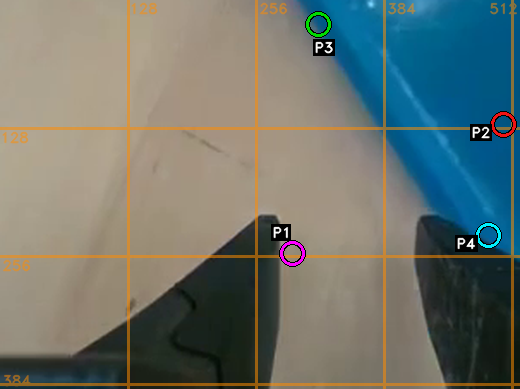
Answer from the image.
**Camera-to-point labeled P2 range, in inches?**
5.2 in

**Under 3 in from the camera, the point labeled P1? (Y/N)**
N

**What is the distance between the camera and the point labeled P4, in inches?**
4.8 in

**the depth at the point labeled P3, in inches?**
5.2 in

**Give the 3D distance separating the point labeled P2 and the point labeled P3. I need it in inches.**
2.0 in

